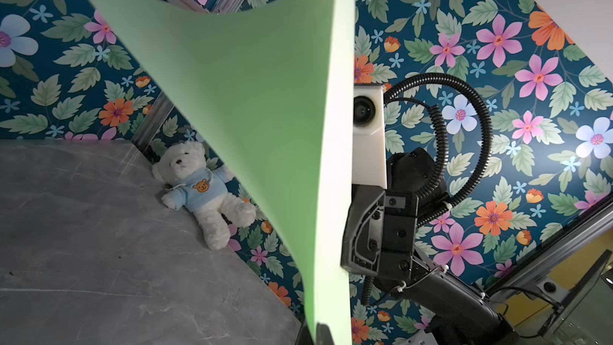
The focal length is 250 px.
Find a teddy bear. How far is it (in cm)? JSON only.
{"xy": [197, 190], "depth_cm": 70.1}
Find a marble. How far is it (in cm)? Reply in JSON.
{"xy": [122, 321], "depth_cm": 42.9}
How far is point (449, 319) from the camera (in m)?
0.39
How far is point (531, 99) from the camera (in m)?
0.59
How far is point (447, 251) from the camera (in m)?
0.69
